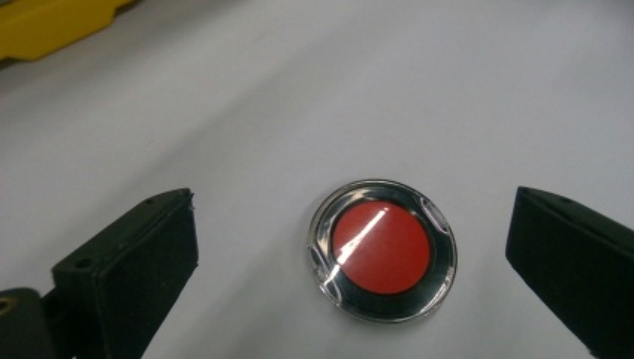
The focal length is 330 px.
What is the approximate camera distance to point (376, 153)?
17.0 cm

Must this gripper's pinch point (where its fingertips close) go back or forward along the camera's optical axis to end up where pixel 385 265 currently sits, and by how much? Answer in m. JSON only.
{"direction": "forward", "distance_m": 0.020}

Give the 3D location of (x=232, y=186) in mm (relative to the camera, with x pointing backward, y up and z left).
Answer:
(-157, -3, 41)

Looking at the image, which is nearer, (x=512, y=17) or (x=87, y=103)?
(x=87, y=103)

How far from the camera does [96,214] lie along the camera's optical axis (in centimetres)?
14.6

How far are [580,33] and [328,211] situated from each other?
0.769ft

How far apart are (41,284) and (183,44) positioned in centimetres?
15.3

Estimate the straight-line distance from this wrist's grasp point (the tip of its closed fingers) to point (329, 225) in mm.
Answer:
31

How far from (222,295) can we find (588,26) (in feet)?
0.991

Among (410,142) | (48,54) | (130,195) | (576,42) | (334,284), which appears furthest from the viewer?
(576,42)

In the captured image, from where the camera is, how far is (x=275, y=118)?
179 mm

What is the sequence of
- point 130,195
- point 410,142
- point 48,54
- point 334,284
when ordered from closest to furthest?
point 334,284 → point 130,195 → point 410,142 → point 48,54

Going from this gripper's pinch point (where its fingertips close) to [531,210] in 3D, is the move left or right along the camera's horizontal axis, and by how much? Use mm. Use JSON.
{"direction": "right", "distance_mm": 45}

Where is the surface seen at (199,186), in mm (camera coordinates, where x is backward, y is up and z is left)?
(-156, -3, 57)

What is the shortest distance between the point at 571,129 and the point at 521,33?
87 mm

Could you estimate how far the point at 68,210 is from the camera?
0.480 feet

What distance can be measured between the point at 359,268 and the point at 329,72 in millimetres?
123

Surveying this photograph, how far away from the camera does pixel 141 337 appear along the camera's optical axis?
0.216 feet

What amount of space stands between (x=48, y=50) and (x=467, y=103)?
0.822ft

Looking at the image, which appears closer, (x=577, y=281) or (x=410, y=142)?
(x=577, y=281)

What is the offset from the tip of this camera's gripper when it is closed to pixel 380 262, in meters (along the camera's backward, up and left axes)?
(-0.021, -0.027, -0.017)

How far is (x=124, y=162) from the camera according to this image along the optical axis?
6.32 inches

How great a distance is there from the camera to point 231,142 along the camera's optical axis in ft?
0.557

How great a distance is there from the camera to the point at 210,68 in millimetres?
197

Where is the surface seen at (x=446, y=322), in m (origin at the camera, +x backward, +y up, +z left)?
(-0.130, -0.057, -0.052)

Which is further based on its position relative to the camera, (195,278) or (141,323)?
(195,278)

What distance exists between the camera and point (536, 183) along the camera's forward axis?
6.49 inches
